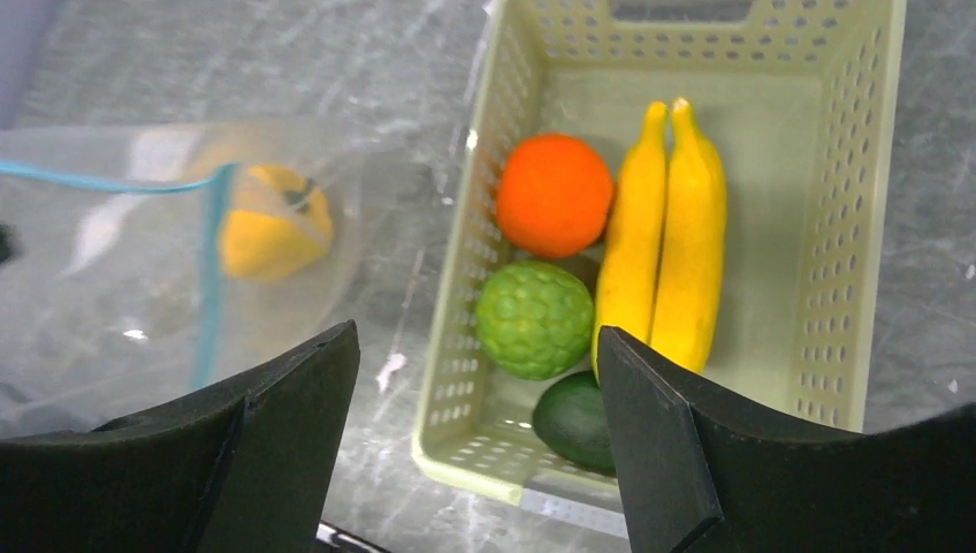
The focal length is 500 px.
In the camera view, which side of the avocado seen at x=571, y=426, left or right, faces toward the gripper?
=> left
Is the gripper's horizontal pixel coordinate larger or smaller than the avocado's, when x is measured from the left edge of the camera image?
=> smaller
